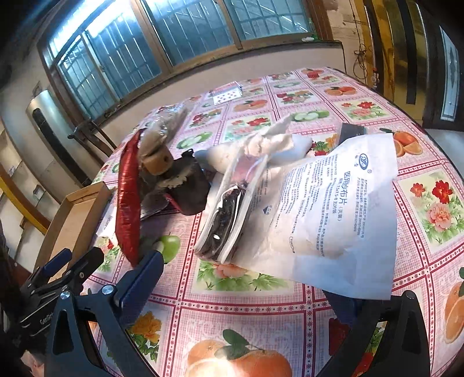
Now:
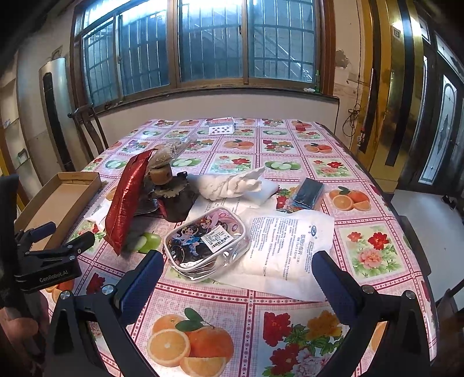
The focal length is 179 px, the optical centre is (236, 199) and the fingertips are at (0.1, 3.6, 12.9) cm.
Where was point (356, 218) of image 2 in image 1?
[413, 165]
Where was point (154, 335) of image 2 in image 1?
[190, 367]
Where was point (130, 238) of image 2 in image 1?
[145, 247]
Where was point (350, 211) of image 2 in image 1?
[404, 157]
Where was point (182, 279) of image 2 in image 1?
[214, 291]
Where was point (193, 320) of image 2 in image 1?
[236, 345]
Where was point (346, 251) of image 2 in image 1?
[413, 211]
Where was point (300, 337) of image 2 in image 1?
[374, 343]
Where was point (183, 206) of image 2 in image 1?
[199, 193]
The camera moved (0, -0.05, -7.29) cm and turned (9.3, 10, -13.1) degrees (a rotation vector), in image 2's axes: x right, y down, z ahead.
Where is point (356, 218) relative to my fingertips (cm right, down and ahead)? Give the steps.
In image 1: (413, 165)
Lens distortion: too large to triangulate
Estimated depth ~ 26.2 cm
Right of the camera ~ 21.2 cm
Down from the camera ~ 3.5 cm
From the fingertips = (right, down, depth) - fingertips = (21.2, 3.5, 26.2) - (0.1, 3.6, 12.9) = (21.1, -0.1, 13.3) cm
Between the fingers? no
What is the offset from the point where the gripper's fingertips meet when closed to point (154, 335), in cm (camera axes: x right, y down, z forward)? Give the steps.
In image 1: (190, 367)
Lens distortion: too large to triangulate
Estimated depth ~ 14.0 cm
Right of the camera ~ -9.1 cm
Down from the camera ~ 15.2 cm
From the fingertips = (right, down, depth) - fingertips = (-9.1, 15.2, 14.0) - (0.1, 3.6, 12.9) = (-9.2, 11.6, 1.1) cm
Between the fingers? no
